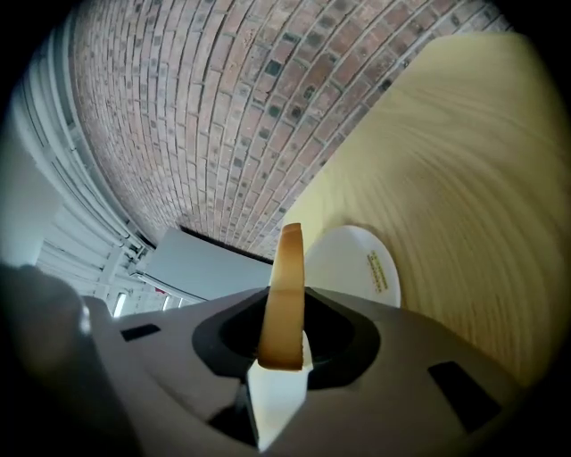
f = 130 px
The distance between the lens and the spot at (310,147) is 46.5 cm.
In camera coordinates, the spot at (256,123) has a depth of 41.2 cm.
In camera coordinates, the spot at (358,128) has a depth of 22.7 cm.
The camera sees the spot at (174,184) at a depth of 72.2 cm.
